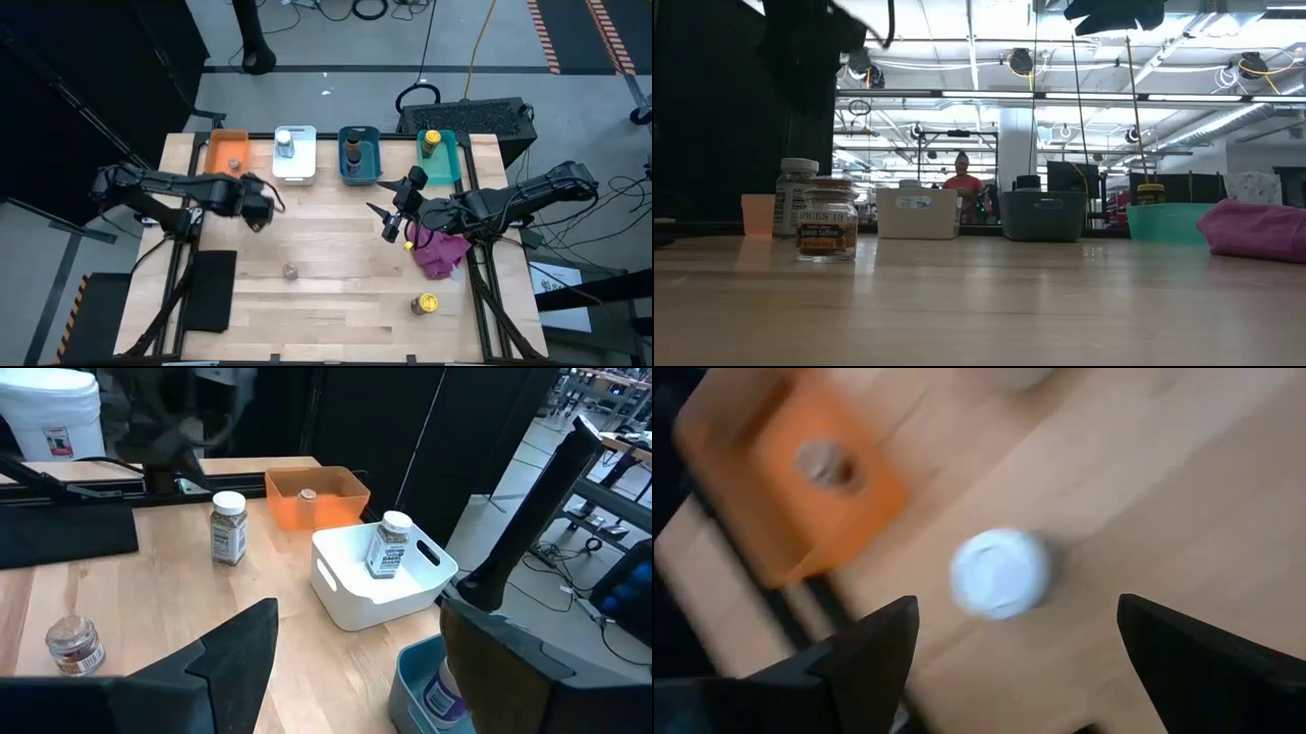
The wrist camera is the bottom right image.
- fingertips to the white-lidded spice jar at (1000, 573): 5.3 cm
